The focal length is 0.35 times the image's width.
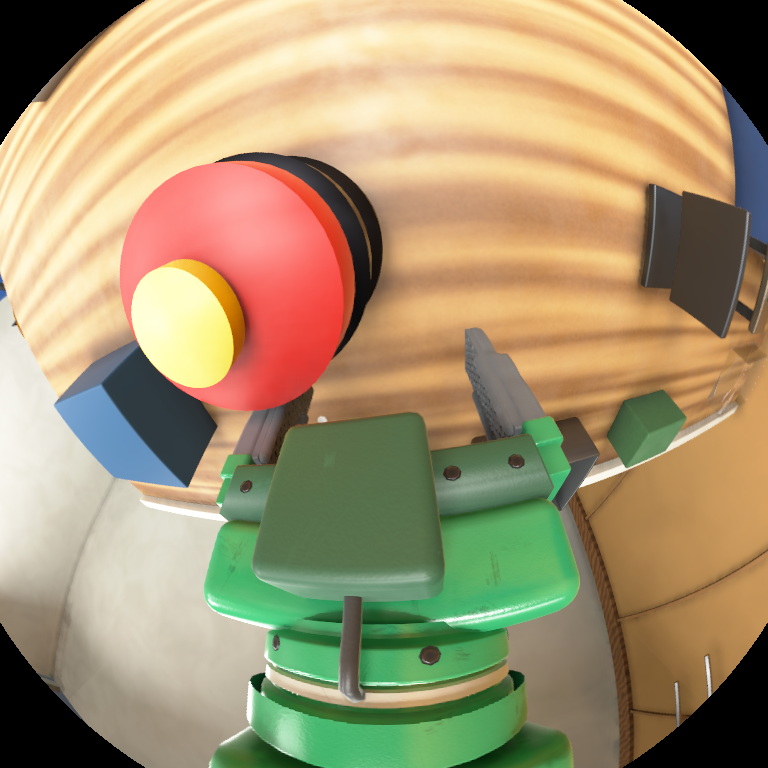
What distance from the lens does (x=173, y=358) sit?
0.201 ft

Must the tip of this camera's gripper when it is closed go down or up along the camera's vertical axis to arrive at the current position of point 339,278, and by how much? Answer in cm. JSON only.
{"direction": "up", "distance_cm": 1.7}

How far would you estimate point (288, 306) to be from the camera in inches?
2.85

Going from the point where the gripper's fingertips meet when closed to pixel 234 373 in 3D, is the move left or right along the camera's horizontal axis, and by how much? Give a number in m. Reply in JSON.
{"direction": "left", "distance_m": 0.052}

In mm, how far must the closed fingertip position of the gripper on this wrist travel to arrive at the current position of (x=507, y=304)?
99

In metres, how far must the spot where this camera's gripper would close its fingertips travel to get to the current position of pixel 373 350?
0.04

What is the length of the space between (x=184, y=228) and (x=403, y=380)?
0.18 meters

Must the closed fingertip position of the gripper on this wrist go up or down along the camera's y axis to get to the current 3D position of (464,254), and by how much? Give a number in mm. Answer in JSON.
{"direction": "up", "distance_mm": 69}

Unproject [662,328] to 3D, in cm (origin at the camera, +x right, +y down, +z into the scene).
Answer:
(29.3, -5.8, 17.4)

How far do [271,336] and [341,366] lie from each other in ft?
0.43

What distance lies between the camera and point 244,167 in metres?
0.05

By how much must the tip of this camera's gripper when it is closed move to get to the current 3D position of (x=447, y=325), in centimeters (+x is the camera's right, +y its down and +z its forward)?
(4.5, -2.8, 2.8)

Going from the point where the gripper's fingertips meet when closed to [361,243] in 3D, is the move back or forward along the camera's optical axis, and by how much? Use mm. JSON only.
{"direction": "back", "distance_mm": 65}

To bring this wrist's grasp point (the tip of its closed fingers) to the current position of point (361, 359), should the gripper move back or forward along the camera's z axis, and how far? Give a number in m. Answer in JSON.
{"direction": "forward", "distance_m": 0.045}

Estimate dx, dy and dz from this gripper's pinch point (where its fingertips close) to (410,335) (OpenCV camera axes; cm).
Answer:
(1.9, -2.1, 3.3)

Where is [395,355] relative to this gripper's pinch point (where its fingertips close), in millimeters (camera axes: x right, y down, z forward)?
(9, -8, 43)

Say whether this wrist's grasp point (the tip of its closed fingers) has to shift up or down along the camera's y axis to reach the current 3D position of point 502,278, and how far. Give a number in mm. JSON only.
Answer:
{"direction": "up", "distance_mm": 58}

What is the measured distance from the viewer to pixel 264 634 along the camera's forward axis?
95.1cm

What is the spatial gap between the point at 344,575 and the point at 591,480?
1.442 feet

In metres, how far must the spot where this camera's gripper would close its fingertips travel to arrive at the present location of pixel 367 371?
0.05
